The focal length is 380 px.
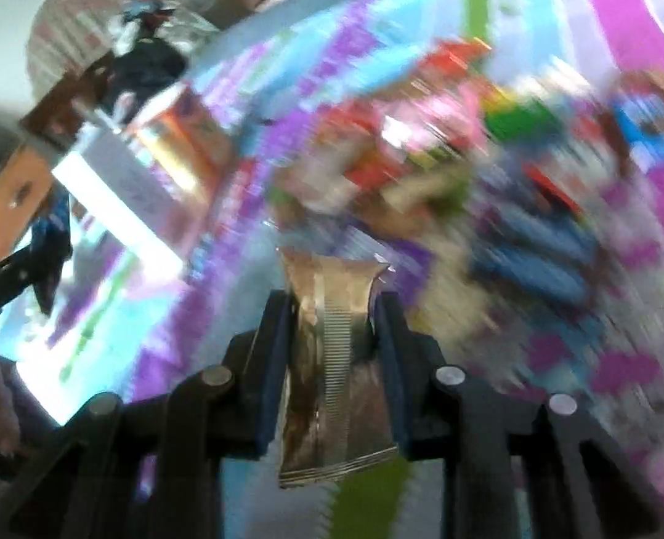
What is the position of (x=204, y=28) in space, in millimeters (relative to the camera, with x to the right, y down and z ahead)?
(-774, -1421, 1839)

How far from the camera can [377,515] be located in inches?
6.85

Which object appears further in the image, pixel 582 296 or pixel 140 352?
pixel 140 352

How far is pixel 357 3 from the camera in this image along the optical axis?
62.9 cm

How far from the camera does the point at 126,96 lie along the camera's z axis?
1569 millimetres

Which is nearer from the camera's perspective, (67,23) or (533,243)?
(533,243)

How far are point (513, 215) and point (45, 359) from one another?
67.0 centimetres

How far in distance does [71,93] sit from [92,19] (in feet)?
1.868

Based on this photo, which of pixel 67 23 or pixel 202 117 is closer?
pixel 202 117

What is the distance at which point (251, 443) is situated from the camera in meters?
0.067

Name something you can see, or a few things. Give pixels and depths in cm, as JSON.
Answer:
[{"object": "gold-brown foil packet", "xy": [334, 358], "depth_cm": 11.1}]

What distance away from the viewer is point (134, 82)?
5.253ft

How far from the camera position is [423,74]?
1.133ft

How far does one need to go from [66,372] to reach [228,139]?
417 mm

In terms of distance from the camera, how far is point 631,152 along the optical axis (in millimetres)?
179

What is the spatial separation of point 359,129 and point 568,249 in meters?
0.186

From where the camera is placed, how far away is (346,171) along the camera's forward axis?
27.5 centimetres

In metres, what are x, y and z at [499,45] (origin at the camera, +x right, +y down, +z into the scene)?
(0.190, -0.241, 0.336)
